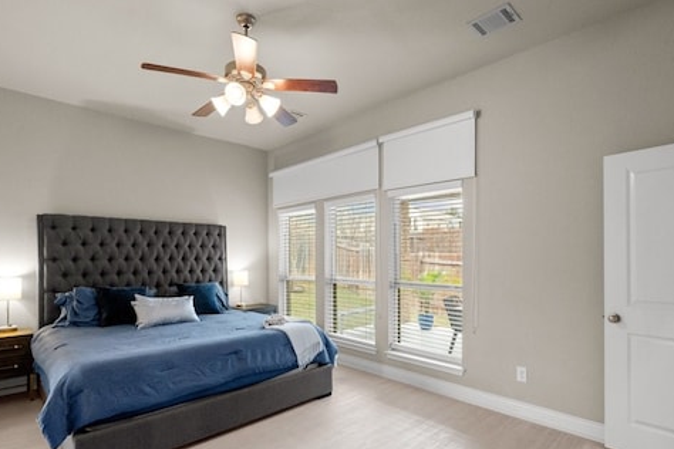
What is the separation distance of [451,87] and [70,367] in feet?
12.0

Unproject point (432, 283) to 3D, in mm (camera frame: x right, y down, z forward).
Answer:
(938, 585, 3776)

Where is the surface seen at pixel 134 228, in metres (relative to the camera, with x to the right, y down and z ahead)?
(-2.30, 0.06, 4.50)

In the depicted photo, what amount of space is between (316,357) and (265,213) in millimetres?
2942

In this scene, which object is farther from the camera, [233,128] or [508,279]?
[233,128]

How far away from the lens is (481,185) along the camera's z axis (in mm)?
3429

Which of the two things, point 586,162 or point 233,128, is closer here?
point 586,162

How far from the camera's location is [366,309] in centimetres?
442

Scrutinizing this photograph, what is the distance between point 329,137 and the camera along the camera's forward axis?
16.2 ft

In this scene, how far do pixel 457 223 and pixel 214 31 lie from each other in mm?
2525

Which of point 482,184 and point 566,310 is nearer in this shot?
point 566,310

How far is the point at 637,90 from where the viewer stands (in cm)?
267

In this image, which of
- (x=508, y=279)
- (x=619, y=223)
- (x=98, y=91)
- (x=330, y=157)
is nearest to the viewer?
(x=619, y=223)

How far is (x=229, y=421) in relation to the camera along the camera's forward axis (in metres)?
2.80

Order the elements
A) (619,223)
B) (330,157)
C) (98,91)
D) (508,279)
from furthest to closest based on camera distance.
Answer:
(330,157), (98,91), (508,279), (619,223)

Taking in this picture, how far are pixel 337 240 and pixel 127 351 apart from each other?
2742mm

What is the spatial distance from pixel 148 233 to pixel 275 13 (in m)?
2.97

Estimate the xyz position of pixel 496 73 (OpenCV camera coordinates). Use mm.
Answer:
(1344, -1256, 3382)

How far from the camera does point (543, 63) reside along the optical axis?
3110 mm

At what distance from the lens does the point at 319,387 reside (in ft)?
11.3

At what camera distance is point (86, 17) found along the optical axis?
2.81 metres

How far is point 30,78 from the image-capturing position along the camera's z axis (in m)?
3.71

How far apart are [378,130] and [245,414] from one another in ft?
10.1
